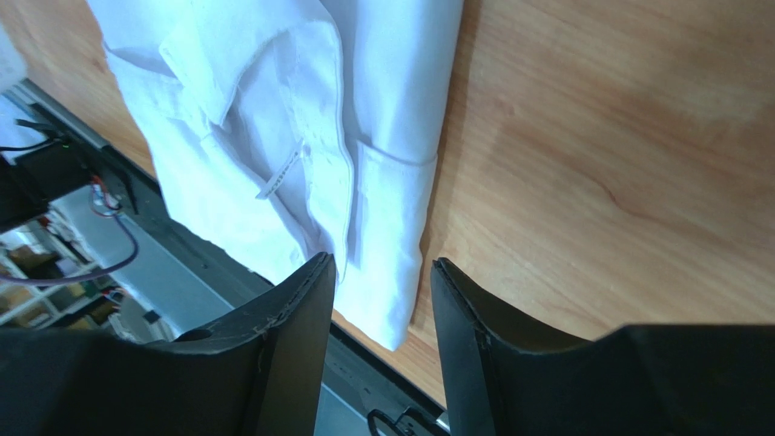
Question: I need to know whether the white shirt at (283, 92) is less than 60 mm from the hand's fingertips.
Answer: no

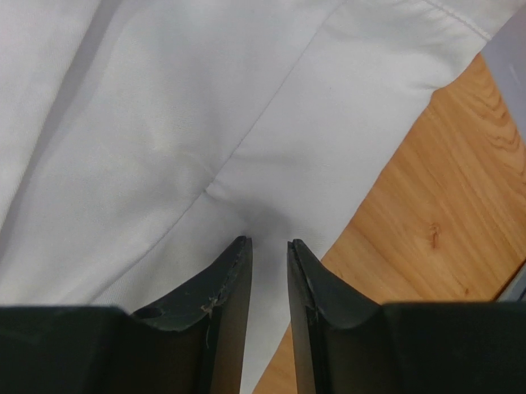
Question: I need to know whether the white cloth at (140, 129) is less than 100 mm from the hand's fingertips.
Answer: yes

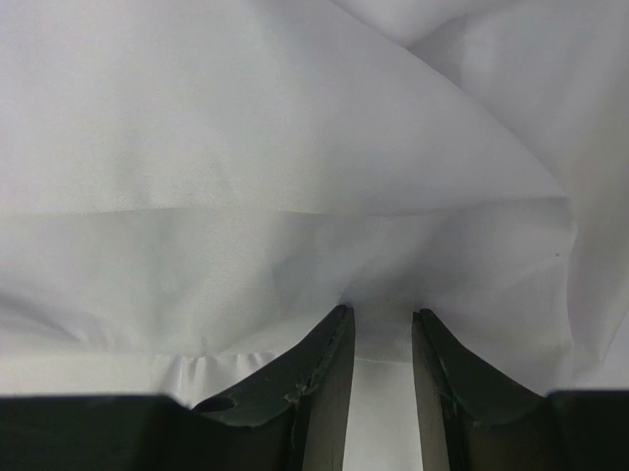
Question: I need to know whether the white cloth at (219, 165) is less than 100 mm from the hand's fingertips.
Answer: yes

